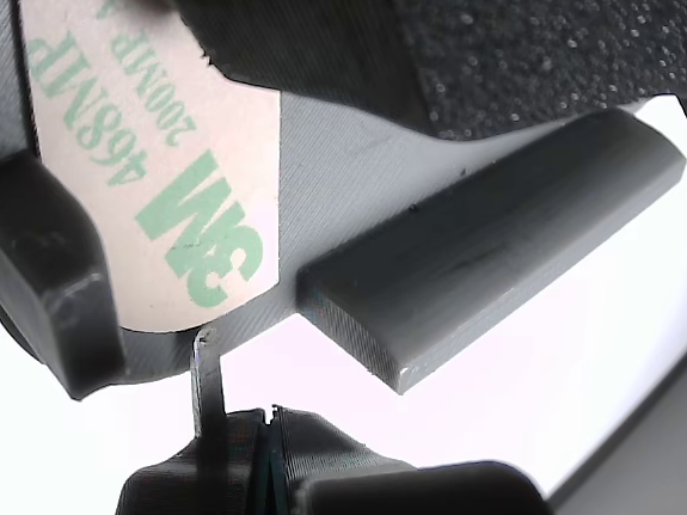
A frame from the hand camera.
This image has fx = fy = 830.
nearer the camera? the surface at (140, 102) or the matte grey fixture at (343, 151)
The surface at (140, 102)
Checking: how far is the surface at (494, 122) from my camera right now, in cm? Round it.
Around 7 cm
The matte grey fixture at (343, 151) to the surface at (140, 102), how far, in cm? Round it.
Around 4 cm
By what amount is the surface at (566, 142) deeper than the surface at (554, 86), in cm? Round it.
Around 9 cm
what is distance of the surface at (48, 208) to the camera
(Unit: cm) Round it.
Around 7 cm
